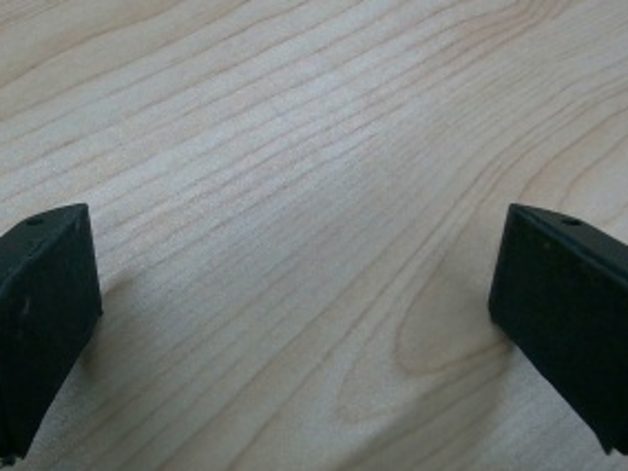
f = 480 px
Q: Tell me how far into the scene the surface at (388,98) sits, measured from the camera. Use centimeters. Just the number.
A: 12.6
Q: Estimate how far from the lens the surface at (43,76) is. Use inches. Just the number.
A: 4.7
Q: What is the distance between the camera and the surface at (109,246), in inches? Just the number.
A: 4.0
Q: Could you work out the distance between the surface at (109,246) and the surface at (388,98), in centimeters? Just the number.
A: 7.8
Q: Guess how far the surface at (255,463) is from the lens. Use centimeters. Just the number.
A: 8.7
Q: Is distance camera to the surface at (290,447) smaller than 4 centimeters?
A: No
